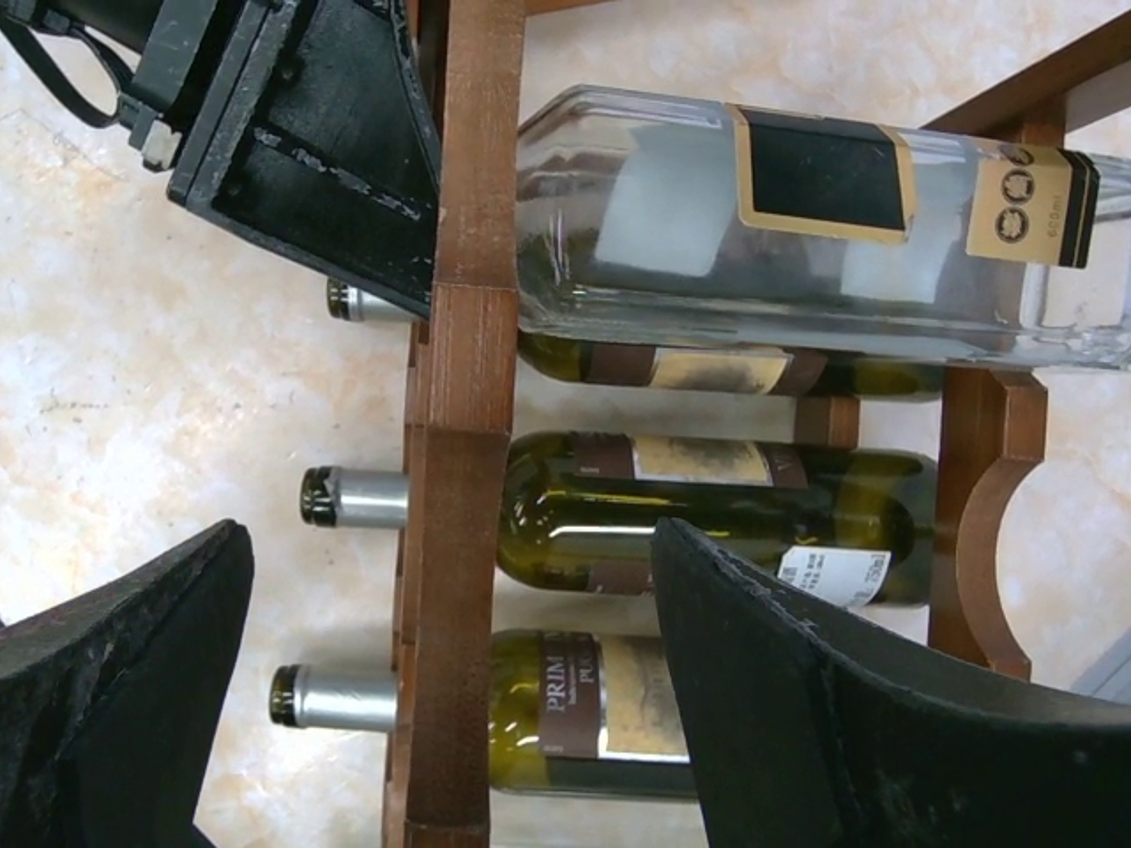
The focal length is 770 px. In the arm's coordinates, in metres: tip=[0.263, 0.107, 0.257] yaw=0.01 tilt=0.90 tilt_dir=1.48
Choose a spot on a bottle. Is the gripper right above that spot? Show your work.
Bottle: at (728, 225)
Going straight down, the gripper lands at: (452, 534)
Gap right in the image: about 0.082 m
Gap up in the image: about 0.079 m
Image right, in the arm's axes = (cos(yaw), sin(yaw)) = (cos(0.01), sin(0.01)) = (1.000, 0.010)
Image up, in the arm's axes = (-sin(yaw), cos(yaw)) = (-0.010, 1.000)
Move = gap right * image right + gap up * image up = 0.082 * (1.000, 0.010) + 0.079 * (-0.010, 1.000) = (0.081, 0.080) m
Goal = tip + move = (0.263, 0.107) + (0.081, 0.080) = (0.344, 0.187) m
Distance to move = sqrt(0.081^2 + 0.080^2) = 0.114 m
Lined up (within 0.02 m)? 0.114 >= 0.02, so no
